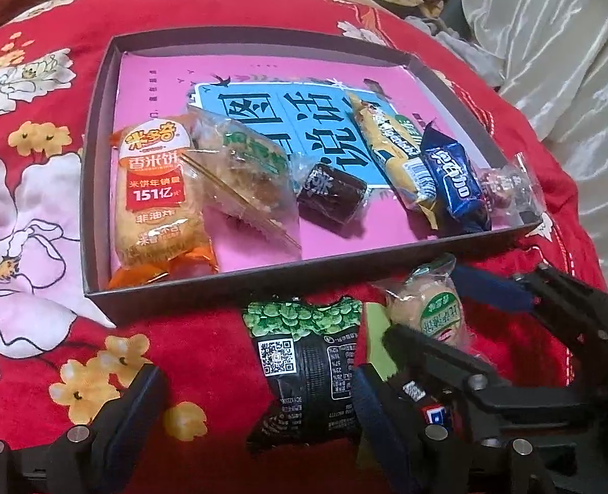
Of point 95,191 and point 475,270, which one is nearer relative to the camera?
point 95,191

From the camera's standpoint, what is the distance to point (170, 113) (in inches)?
7.24

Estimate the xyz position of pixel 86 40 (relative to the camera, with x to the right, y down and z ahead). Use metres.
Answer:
(-0.205, -0.221, 0.214)

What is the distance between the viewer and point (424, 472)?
5.9 centimetres

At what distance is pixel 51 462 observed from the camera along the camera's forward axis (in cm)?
4.4

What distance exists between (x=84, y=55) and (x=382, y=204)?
0.285 metres

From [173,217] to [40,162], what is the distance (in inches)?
4.18

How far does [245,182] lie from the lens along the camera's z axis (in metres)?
0.134

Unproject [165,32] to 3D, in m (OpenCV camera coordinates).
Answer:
(-0.104, -0.183, 0.200)

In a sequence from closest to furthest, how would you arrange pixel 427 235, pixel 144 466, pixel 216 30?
pixel 144 466, pixel 427 235, pixel 216 30

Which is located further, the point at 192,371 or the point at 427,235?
the point at 427,235

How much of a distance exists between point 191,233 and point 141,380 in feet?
0.192

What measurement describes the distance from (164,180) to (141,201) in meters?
0.015

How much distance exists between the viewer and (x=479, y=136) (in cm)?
25.5

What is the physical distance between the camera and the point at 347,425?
0.112 meters

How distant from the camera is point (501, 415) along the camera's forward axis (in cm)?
8.6

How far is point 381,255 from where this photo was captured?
0.448 ft

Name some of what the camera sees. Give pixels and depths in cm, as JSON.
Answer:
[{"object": "rice cracker", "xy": [159, 201], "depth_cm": 12.1}, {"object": "Oreo", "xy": [452, 181], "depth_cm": 17.1}, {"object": "box", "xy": [97, 222], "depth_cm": 11.4}, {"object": "pea pack", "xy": [303, 371], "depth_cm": 11.0}]
